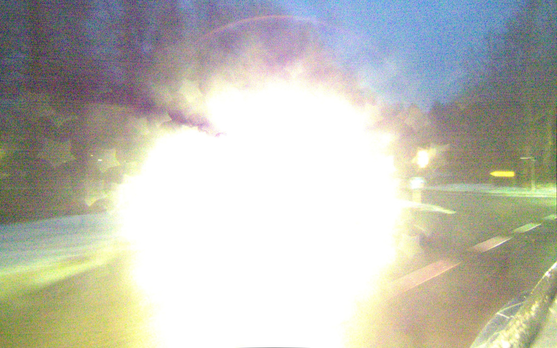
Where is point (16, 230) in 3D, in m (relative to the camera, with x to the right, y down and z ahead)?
(-5.48, 1.23, 6.11)

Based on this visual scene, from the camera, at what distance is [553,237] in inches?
261

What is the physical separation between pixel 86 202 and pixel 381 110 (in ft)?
169

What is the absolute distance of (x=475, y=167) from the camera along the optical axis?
2852 centimetres

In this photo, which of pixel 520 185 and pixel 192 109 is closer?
pixel 192 109

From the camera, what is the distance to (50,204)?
11636 mm

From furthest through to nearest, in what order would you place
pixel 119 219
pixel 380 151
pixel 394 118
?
1. pixel 394 118
2. pixel 380 151
3. pixel 119 219

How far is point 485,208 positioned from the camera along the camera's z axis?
38.5 feet

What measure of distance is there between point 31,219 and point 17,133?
4.92 metres

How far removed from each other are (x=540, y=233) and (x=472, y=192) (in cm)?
1626

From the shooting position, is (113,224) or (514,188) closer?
(113,224)

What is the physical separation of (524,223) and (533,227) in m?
0.77

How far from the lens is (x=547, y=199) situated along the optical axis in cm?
1511

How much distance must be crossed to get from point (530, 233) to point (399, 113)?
189ft

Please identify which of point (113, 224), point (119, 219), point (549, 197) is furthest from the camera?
point (549, 197)

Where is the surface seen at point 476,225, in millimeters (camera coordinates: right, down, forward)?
(5529, 1453, 7888)

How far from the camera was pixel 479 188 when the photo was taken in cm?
2191

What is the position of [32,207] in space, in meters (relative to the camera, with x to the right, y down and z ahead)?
(-9.59, 1.41, 11.41)

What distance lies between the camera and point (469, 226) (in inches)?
314

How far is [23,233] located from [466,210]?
13.8 metres

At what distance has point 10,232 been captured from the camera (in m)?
5.99

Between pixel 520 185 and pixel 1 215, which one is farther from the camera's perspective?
pixel 520 185

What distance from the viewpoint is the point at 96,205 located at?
42.5 feet
